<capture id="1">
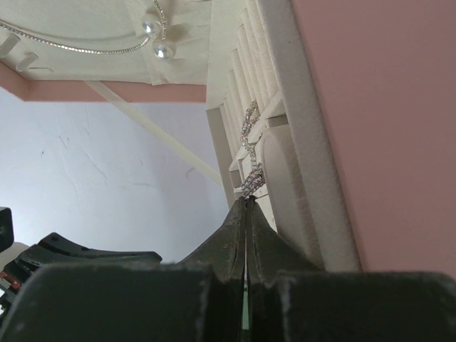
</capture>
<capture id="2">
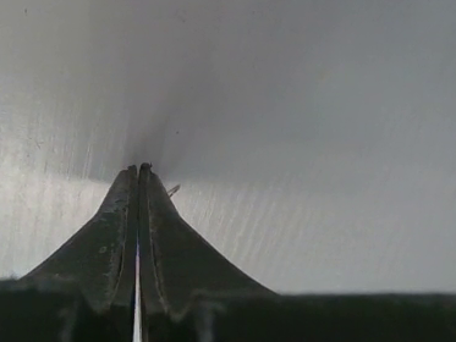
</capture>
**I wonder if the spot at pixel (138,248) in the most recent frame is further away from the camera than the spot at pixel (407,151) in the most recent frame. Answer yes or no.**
no

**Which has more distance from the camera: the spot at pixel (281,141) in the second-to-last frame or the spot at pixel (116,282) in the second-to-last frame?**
the spot at pixel (281,141) in the second-to-last frame

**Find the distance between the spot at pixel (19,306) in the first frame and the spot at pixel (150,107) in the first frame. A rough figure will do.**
521 mm

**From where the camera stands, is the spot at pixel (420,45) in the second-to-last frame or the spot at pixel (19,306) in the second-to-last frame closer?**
the spot at pixel (19,306) in the second-to-last frame

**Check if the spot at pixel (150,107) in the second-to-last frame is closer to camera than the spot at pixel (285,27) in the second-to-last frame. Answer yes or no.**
no

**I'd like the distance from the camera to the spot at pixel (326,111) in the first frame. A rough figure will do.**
72 mm

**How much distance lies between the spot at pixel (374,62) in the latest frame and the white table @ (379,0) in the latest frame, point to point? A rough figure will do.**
16 mm

